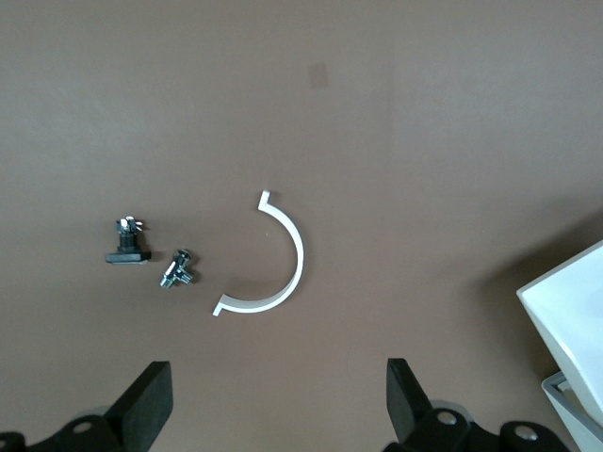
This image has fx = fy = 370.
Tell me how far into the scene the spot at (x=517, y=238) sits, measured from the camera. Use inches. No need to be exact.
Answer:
20 inches
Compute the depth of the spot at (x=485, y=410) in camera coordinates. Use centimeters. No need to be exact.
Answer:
58 centimeters
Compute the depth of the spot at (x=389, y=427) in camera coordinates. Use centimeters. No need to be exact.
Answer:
58 centimeters
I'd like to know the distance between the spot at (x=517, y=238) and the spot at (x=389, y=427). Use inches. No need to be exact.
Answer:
14 inches
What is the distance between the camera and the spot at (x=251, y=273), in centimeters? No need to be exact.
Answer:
53 centimeters
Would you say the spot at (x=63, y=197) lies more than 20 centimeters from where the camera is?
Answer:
yep
